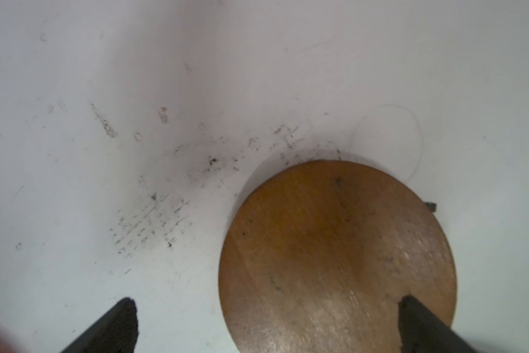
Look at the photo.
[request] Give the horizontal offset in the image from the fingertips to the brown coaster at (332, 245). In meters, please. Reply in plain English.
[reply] With respect to the gripper tips, the lateral displacement of the brown coaster at (332, 245) is 0.03 meters to the right.
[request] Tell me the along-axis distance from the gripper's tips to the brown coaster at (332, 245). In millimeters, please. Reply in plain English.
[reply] The gripper's remaining advance to be level with the brown coaster at (332, 245) is 32 millimeters.
